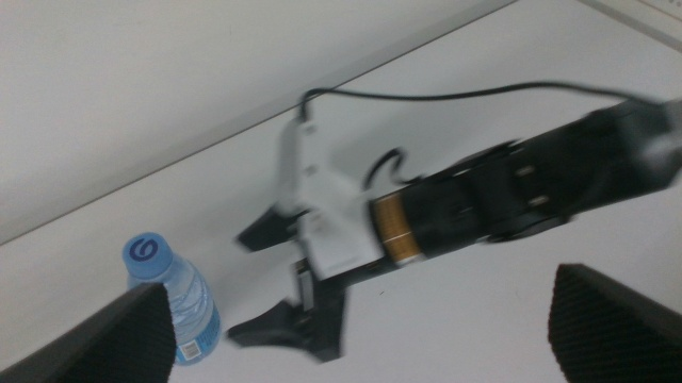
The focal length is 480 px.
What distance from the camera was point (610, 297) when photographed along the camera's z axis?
9.3cm

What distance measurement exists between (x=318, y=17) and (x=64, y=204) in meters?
0.413

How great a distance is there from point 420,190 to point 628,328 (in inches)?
9.34

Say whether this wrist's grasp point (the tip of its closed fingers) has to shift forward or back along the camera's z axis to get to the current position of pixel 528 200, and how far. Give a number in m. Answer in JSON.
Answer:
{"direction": "forward", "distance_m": 0.169}

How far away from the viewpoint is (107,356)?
8.5cm

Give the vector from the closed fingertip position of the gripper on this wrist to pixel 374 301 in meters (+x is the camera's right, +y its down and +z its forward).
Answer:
(0.026, 0.084, 0.384)

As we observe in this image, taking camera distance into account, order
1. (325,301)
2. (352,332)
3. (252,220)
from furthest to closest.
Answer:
(252,220) > (352,332) > (325,301)

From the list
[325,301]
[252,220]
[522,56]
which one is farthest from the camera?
[522,56]

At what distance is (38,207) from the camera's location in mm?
591

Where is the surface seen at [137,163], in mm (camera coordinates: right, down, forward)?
(-277, -41, 644)

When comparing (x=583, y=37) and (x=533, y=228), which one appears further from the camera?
(x=583, y=37)

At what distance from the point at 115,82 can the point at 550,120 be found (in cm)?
55.1

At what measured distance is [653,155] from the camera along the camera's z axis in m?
0.248

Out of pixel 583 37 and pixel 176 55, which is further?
pixel 583 37

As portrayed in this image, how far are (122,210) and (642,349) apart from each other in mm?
579

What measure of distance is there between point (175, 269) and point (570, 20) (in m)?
0.740

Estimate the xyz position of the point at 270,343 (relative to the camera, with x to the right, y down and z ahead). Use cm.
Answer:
(-5.8, 11.4, 37.0)

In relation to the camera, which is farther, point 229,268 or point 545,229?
point 229,268

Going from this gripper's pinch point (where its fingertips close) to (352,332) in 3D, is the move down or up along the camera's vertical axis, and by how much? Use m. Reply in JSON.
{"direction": "down", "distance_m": 0.110}

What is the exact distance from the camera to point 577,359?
0.298 ft

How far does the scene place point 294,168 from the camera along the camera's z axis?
1.079 ft

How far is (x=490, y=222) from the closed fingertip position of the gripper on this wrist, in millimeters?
201

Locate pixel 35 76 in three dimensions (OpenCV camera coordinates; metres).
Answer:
(-0.315, -0.120, 0.490)

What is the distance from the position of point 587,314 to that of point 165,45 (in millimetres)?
568

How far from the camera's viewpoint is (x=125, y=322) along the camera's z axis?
9.2 centimetres

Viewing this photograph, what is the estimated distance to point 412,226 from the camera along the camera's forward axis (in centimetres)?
31.7

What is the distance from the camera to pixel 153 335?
0.090m
